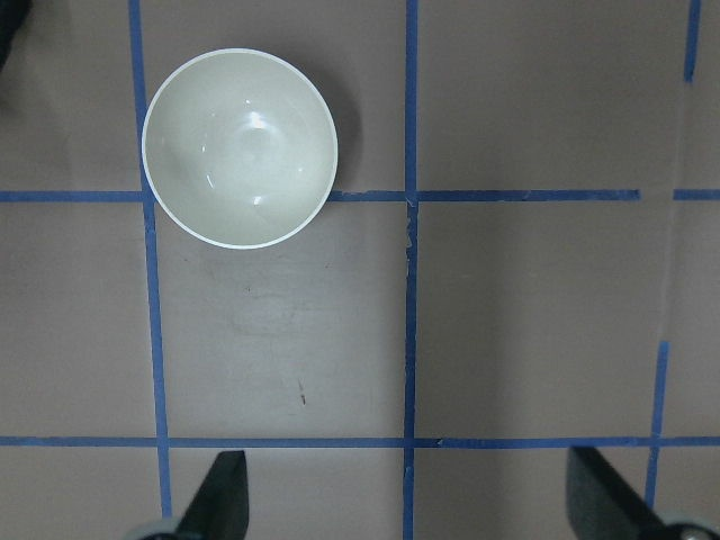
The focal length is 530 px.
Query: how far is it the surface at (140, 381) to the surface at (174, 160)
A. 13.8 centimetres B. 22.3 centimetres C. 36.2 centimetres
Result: B
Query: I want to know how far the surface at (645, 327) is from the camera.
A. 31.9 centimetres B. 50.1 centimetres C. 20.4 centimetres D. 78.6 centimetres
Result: B
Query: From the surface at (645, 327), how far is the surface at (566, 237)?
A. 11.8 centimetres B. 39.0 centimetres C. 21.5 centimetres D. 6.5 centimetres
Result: A
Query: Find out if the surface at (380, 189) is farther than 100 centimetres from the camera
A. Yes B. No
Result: B
